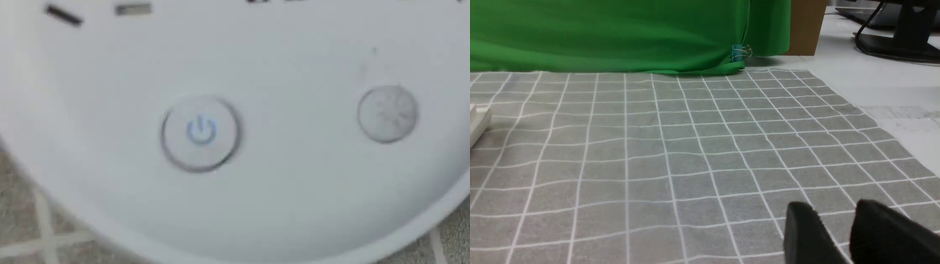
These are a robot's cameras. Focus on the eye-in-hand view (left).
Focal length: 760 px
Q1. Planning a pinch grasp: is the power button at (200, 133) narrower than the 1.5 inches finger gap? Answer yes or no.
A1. Yes

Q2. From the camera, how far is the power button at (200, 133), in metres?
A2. 0.159 metres

